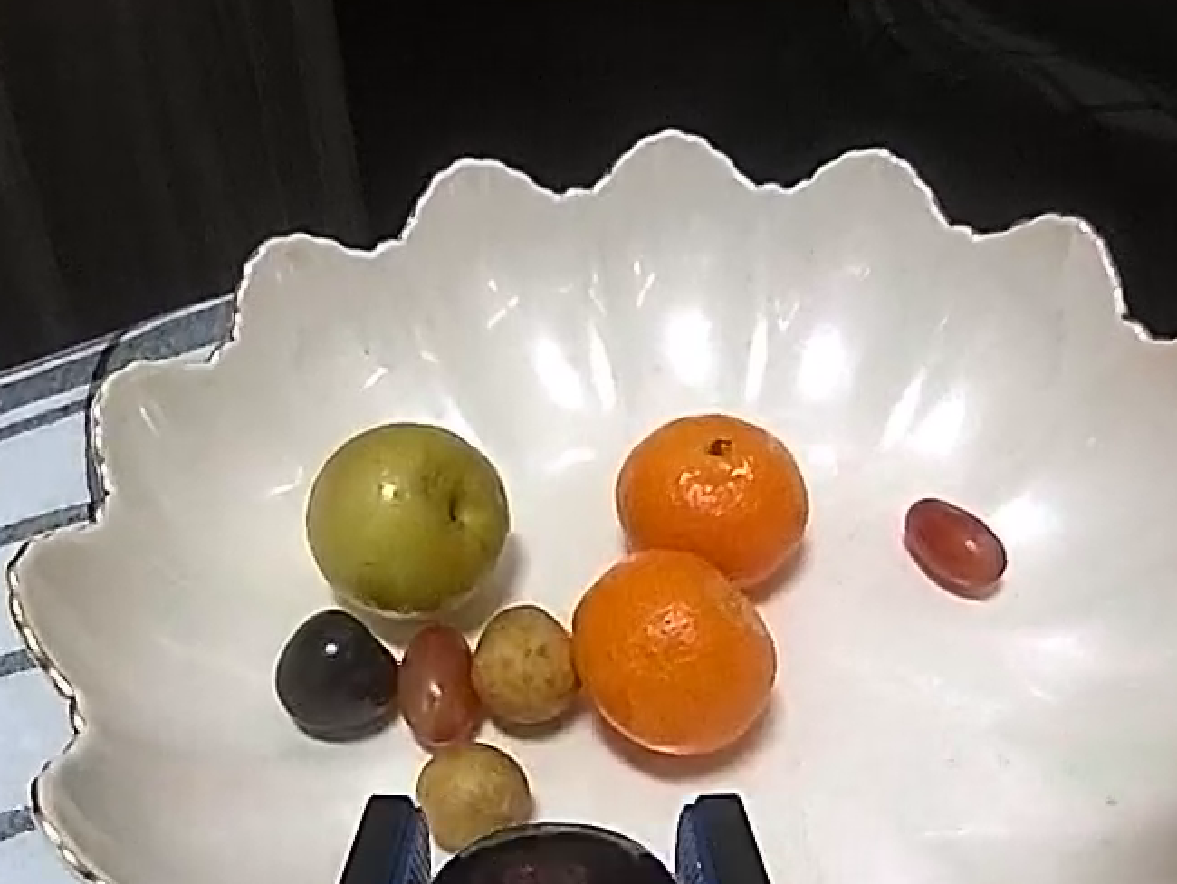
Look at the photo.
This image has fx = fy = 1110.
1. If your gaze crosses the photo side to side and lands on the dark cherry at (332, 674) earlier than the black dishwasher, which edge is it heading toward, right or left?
Right.
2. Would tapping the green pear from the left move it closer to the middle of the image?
Yes.
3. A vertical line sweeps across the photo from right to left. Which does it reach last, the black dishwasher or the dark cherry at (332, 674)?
The dark cherry.
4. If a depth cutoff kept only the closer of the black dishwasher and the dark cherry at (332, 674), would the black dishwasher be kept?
No.
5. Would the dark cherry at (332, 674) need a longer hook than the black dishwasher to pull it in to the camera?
No.
